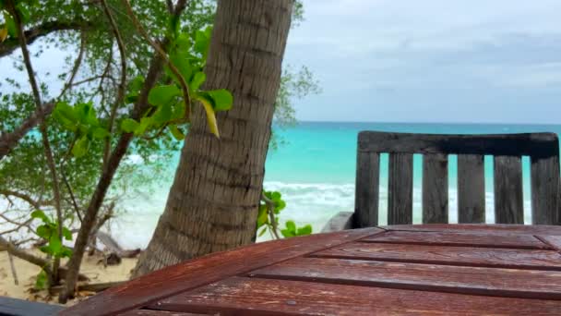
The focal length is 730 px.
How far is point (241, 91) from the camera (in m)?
1.615
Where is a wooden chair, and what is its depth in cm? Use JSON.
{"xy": [466, 177], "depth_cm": 213.6}
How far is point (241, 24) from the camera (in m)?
1.617
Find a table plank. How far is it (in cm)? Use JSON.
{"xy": [460, 238], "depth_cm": 149.0}
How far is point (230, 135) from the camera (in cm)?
161.2
